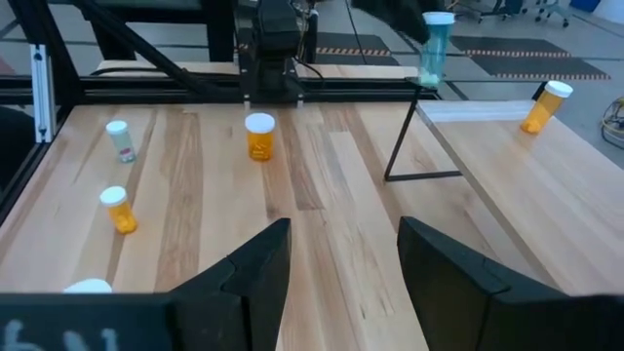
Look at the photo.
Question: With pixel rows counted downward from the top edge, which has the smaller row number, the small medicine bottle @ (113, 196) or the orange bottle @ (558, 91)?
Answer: the orange bottle

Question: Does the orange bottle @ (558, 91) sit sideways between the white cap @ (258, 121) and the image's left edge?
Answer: no

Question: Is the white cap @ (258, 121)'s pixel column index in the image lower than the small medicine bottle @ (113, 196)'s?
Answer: no

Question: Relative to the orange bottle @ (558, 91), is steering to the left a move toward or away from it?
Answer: away from

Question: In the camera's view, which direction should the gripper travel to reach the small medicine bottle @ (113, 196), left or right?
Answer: left

